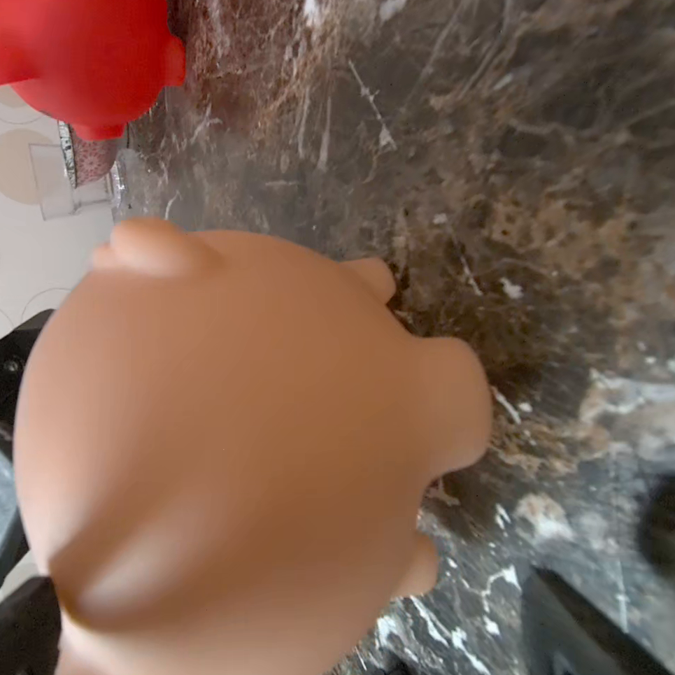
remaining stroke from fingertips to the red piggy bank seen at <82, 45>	22.1 cm
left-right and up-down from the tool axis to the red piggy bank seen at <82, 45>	11.4 cm left, 10.3 cm up
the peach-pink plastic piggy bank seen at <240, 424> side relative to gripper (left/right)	left
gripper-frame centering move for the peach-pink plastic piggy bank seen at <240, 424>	1.1 cm left, 3.2 cm up
